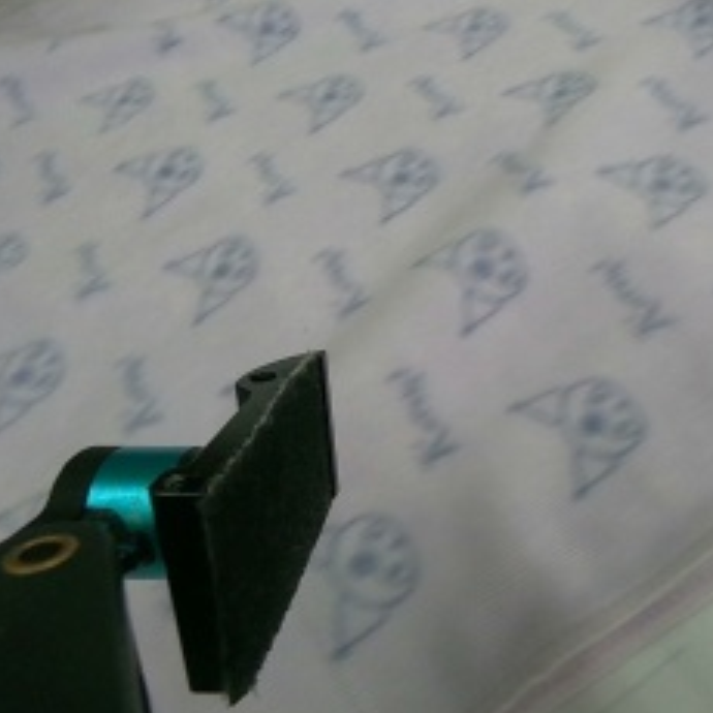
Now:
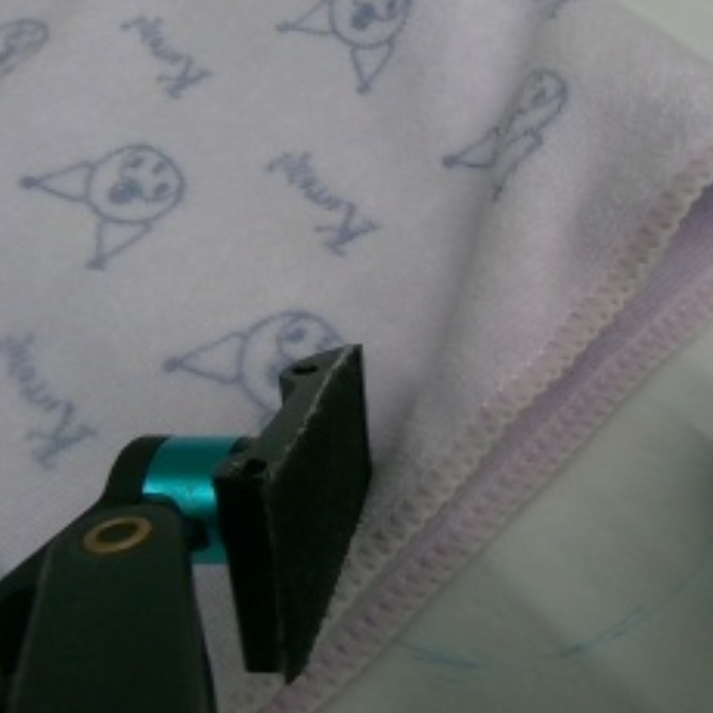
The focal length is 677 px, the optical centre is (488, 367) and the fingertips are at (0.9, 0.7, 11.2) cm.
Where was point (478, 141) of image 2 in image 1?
out of view
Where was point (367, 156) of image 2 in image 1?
out of view
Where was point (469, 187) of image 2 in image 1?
out of view
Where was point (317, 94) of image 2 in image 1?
out of view
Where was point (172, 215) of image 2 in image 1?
[697, 203]
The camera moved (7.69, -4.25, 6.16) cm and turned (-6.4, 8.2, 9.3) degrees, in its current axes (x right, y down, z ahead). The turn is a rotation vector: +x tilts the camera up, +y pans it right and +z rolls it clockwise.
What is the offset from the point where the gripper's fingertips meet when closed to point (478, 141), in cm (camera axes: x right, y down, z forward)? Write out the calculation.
Same point in image 1: out of view, so can't triangulate
Estimated depth ≈ 12.8 cm
Right of the camera = (x - centre x) · depth / focal length = (478 - 488) · 12.8 / 677 = -0.2 cm
Down from the camera = (y - centre y) · depth / focal length = (141 - 367) · 12.8 / 677 = -4.3 cm
Offset = (right, down, depth) - fingertips = (-0.2, -4.3, 12.8) - (0.9, 0.7, 11.2) = (-1.1, -5.0, 1.6) cm
Between the fingers? no
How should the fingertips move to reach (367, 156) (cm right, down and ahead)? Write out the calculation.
Same point in image 1: out of view, so can't triangulate
Estimated depth ≈ 12.8 cm
Right of the camera = (x - centre x) · depth / focal length = (367 - 488) · 12.8 / 677 = -2.3 cm
Down from the camera = (y - centre y) · depth / focal length = (156 - 367) · 12.8 / 677 = -4.0 cm
Offset = (right, down, depth) - fingertips = (-2.3, -4.0, 12.8) - (0.9, 0.7, 11.2) = (-3.2, -4.7, 1.6) cm
Between the fingers? no
